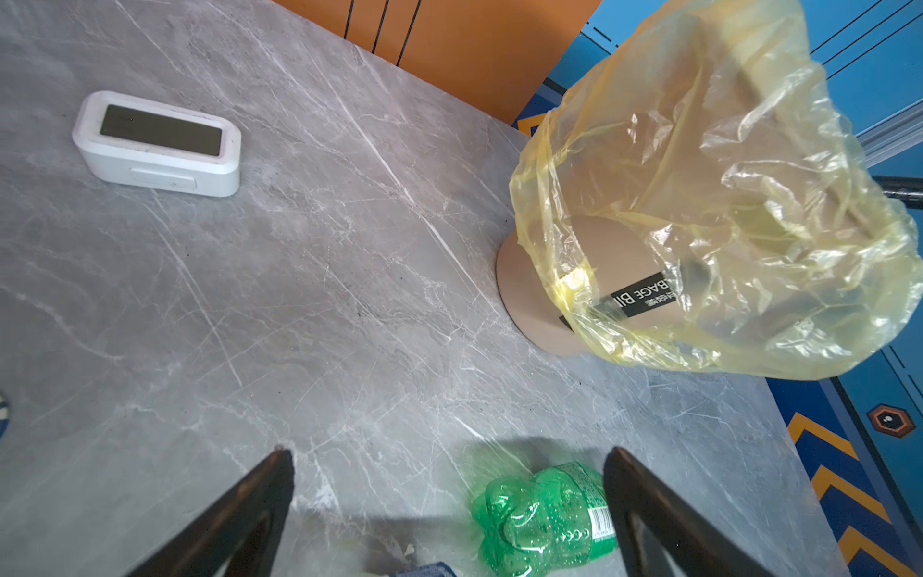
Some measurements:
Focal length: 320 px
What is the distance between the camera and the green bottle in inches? 8.7
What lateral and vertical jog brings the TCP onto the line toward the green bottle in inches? right 2.6; down 5.8
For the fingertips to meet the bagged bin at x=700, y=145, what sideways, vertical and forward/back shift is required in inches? right 5.0; up 2.9; forward 4.4
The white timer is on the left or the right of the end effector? left
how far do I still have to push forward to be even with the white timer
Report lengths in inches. 7.1
